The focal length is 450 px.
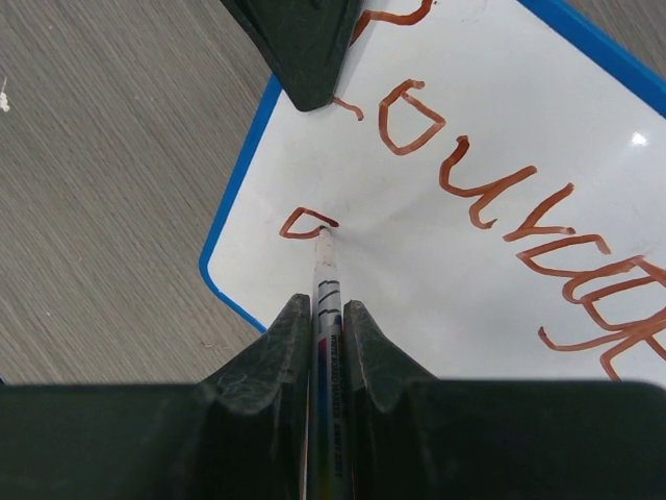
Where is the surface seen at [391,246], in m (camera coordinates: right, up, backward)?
(0.024, 0.001, -0.183)

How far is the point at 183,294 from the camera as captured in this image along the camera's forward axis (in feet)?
0.915

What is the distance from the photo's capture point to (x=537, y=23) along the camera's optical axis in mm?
114

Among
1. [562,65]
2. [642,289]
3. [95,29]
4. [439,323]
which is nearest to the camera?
[562,65]

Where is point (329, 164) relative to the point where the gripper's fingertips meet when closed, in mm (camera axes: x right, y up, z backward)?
(0, 52, -20)

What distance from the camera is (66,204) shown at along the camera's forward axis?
27.4 cm

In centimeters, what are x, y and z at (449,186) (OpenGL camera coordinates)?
(3.9, 2.1, -15.2)

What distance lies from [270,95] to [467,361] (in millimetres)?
139

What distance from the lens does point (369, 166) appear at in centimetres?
16.1

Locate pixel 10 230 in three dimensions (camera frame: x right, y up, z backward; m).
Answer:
(-0.195, 0.012, -0.273)

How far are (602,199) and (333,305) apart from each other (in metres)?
0.087

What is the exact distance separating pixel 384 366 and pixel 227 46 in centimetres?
24.9

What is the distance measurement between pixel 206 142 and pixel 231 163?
2.0 centimetres

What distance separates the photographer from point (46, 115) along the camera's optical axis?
27.2 centimetres

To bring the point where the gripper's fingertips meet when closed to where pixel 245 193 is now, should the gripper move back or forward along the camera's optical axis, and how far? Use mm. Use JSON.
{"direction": "forward", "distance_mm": 50}

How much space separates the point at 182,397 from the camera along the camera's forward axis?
3.5 centimetres

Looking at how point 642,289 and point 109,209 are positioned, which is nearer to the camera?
point 642,289

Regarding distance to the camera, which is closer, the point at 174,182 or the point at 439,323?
the point at 439,323

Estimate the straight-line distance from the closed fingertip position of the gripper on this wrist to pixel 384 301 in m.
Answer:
0.059

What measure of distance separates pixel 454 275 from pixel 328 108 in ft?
0.259

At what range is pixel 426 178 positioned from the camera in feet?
0.506

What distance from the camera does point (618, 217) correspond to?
0.132 m

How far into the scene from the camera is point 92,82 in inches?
10.72

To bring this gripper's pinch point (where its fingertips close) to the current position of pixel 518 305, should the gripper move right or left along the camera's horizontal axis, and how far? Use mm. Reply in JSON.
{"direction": "right", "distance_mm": 71}

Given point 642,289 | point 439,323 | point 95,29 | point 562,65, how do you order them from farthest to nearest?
1. point 95,29
2. point 439,323
3. point 642,289
4. point 562,65

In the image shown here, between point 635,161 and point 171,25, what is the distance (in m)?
0.261
